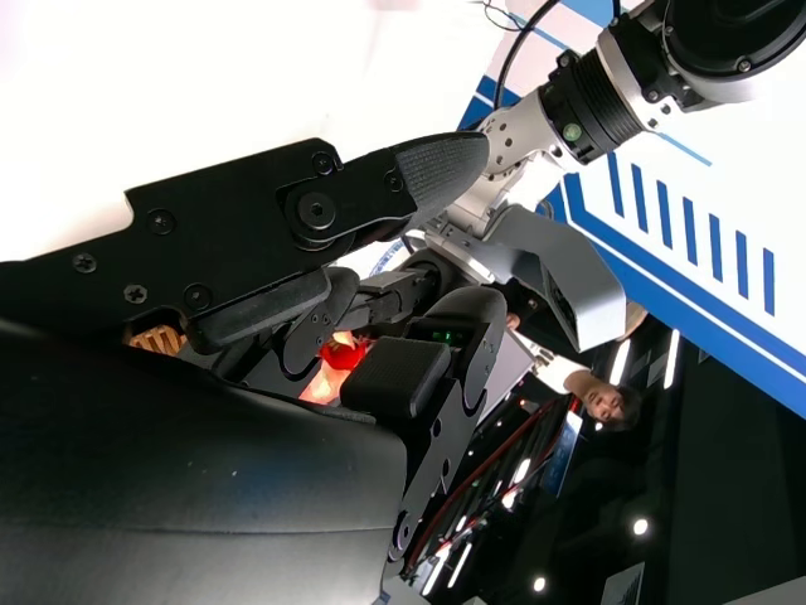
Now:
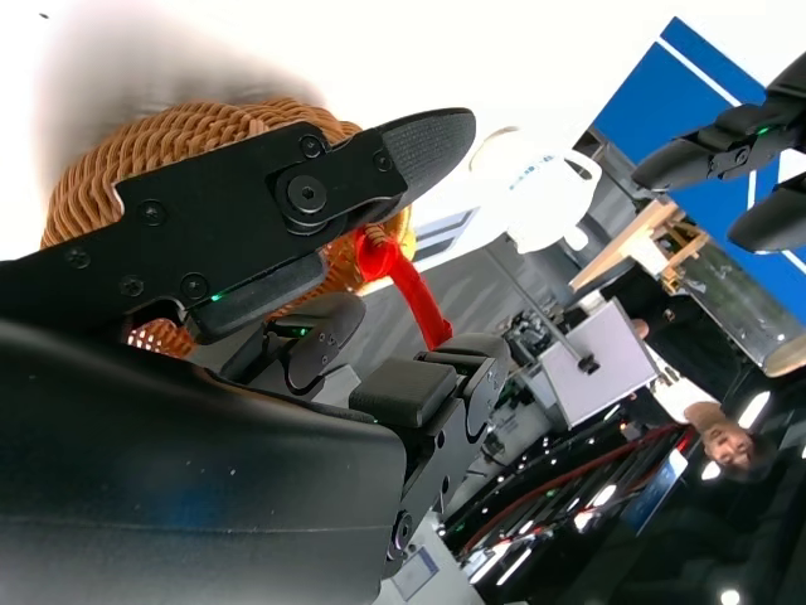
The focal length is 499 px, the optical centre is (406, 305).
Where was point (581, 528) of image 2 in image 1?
[509, 507]
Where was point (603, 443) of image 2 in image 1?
[510, 422]
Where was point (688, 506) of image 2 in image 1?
[591, 457]
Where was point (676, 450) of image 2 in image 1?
[571, 411]
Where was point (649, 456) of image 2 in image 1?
[551, 422]
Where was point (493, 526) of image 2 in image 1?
[430, 532]
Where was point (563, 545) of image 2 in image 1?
[498, 529]
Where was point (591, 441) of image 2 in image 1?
[499, 424]
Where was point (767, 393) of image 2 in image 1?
[628, 341]
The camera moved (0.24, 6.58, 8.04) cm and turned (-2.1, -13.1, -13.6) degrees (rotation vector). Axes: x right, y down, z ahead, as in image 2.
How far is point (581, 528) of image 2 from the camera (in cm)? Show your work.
In image 1: (509, 507)
Lens distortion: small
Corrected for the turn = (509, 507) rotated by (2.1, 13.1, 13.6) degrees = (579, 532)
Parallax in y = 532 - 528 = 4 px, too small to triangulate
Depth by eye ≈ 449.9 cm
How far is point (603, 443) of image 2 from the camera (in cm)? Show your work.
In image 1: (510, 422)
Lens distortion: small
Corrected for the turn = (510, 422) rotated by (2.1, 13.1, 13.6) degrees = (603, 447)
Parallax in y = 447 - 443 = 4 px, too small to triangulate
Depth by eye ≈ 476.8 cm
